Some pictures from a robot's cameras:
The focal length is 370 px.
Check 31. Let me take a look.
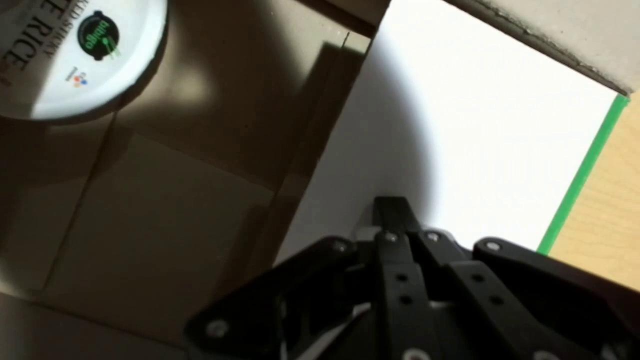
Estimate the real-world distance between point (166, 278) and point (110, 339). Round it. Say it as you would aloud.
Six centimetres.

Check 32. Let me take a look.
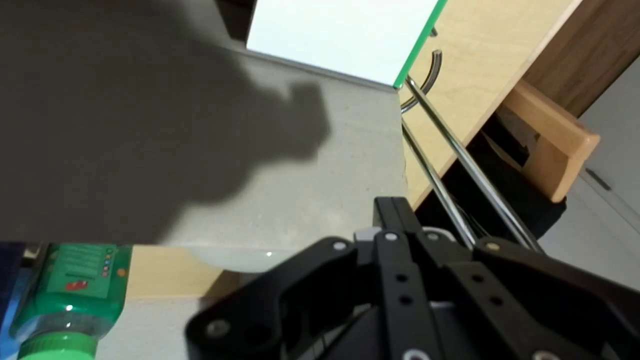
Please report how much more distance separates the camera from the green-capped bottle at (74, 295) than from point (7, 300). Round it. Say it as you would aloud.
Seven centimetres.

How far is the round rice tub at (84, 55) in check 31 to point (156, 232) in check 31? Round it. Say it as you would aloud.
Twelve centimetres.

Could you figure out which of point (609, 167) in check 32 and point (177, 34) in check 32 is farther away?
Point (609, 167) in check 32.

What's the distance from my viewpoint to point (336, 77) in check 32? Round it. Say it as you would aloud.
Twenty-nine centimetres.

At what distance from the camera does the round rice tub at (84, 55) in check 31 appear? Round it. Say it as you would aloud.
Twenty centimetres.

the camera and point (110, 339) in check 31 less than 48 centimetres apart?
Yes.

